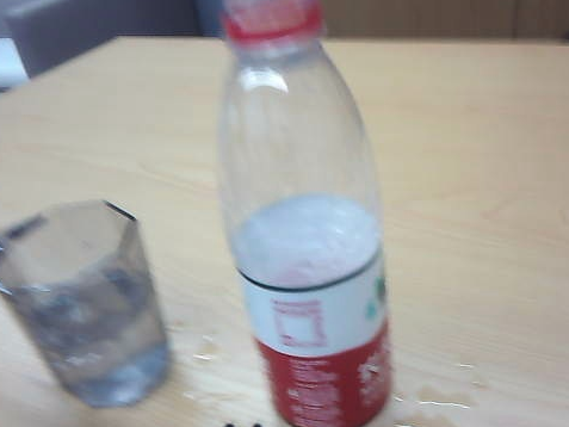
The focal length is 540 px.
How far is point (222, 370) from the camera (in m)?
0.344
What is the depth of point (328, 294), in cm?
20.5
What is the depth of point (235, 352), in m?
0.355
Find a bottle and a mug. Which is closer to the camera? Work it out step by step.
Bottle: at (308, 261), depth ≈ 19.8 cm
Mug: at (80, 305), depth ≈ 28.0 cm
Comparison: 19.8 < 28.0
Closer to the camera: bottle
